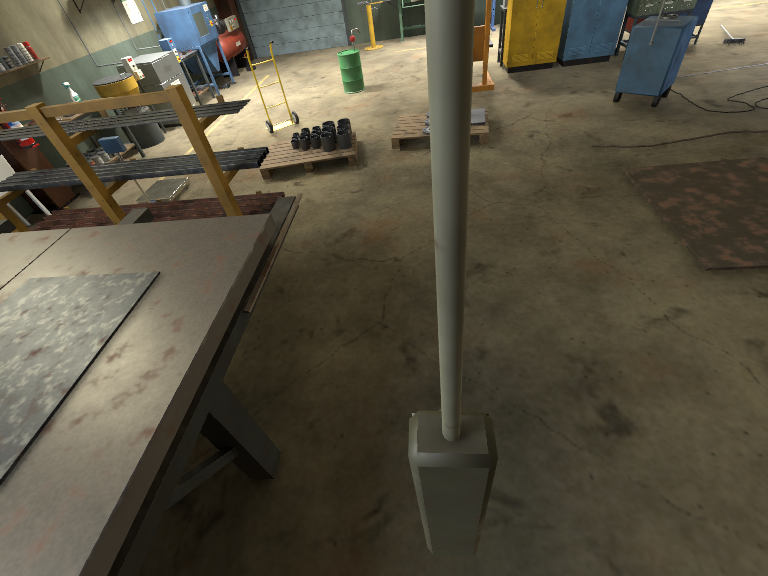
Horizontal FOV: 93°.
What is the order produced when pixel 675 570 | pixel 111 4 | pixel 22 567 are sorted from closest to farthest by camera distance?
1. pixel 22 567
2. pixel 675 570
3. pixel 111 4

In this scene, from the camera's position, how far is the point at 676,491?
5.503 ft

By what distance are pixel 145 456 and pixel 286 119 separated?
20.100ft

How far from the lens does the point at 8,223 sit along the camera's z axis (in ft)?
8.825

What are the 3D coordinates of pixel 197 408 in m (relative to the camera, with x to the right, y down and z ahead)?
(-0.682, 0.440, 1.333)

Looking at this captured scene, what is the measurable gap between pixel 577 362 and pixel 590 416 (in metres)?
0.346

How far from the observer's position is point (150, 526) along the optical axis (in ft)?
3.605

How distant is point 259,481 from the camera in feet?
6.401

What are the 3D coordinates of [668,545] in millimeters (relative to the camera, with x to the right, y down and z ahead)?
(1205, 1090, 1544)

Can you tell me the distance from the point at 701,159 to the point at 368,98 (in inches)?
189.94

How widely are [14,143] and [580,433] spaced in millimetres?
6283

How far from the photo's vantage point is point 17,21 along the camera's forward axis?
466.0cm

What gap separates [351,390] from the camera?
89.50 inches

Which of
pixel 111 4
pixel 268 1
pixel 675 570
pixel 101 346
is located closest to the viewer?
pixel 101 346

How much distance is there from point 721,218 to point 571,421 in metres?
2.326

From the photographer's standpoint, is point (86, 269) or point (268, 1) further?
point (268, 1)

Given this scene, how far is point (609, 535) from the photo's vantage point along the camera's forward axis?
159.4cm

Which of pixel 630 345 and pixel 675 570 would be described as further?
pixel 630 345

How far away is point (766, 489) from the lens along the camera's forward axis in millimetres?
1639

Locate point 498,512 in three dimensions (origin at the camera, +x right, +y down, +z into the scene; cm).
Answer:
(53.7, 105.2, 170.9)

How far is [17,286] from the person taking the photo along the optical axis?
1754 millimetres

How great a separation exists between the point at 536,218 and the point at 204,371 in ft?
9.728

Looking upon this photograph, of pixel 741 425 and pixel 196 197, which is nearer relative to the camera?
pixel 741 425
